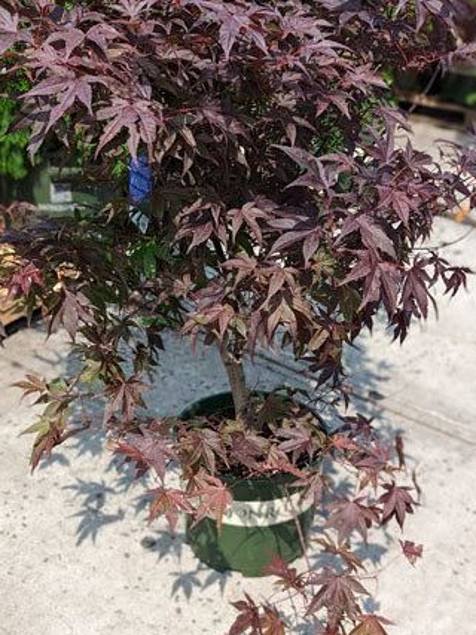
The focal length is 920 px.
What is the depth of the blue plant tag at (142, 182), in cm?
227.3
